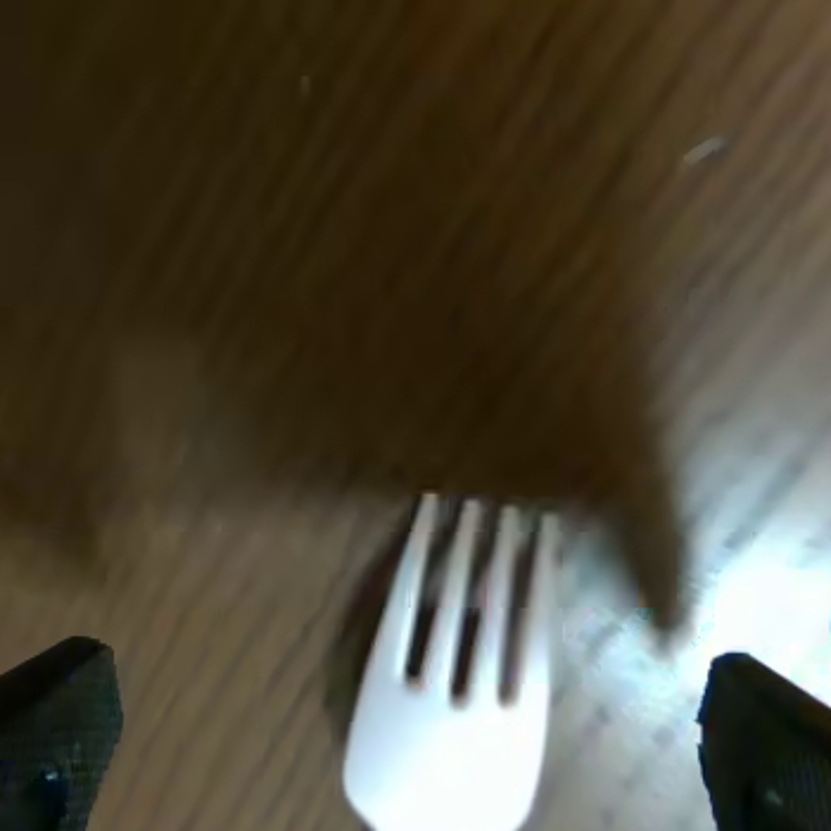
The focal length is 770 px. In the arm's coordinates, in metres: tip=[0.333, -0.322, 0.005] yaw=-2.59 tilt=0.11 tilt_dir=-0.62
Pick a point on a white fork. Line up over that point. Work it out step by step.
White fork: at (445, 751)
Going straight down, the gripper lands at: (405, 668)
Gap right in the picture ≈ 0.005 m
Gap up in the picture ≈ -0.013 m
Picture right, in the arm's axes = (cos(yaw), sin(yaw)) = (cos(-2.59), sin(-2.59)) = (-0.852, -0.524)
Picture up, in the arm's axes = (-sin(yaw), cos(yaw)) = (0.524, -0.852)
Move = gap right × picture right + gap up × picture up = 0.005 × (-0.852, -0.524) + (-0.013) × (0.524, -0.852) = (-0.011, 0.008) m
New position = tip + move = (0.333, -0.322) + (-0.011, 0.008) = (0.322, -0.314) m
Length of the move = √((-0.011)² + 0.008²) = 0.014 m
Lined up before moving (within 0.02 m)? 0.014 < 0.02, so yes
